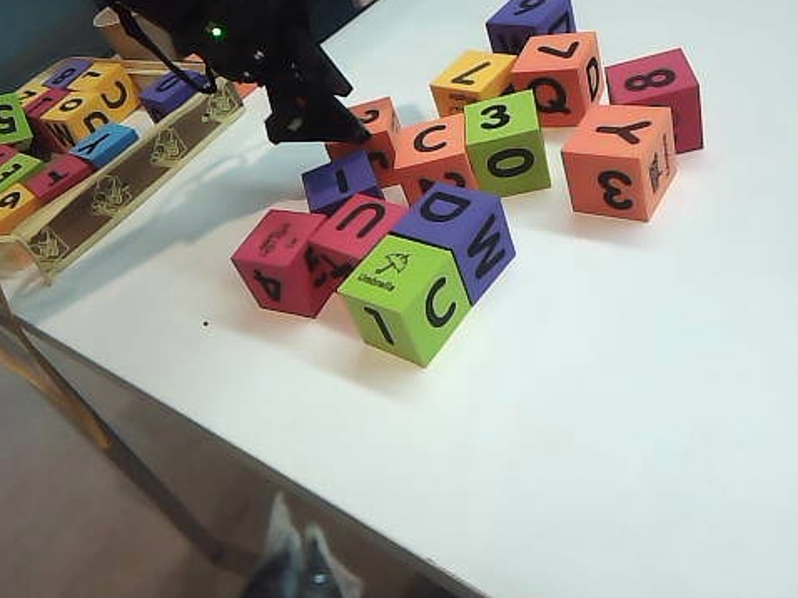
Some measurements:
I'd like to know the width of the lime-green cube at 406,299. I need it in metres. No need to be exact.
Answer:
Approximately 0.07 meters
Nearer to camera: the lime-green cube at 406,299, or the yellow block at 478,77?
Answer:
The lime-green cube
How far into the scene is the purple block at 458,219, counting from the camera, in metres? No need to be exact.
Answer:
Approximately 0.46 meters
